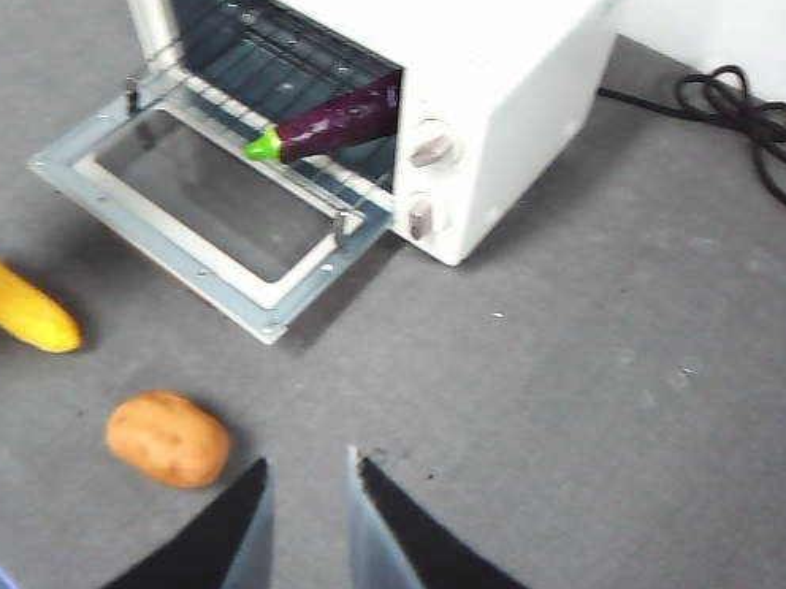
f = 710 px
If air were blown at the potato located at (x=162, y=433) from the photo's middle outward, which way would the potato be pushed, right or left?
Left
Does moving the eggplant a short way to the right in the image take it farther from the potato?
Yes
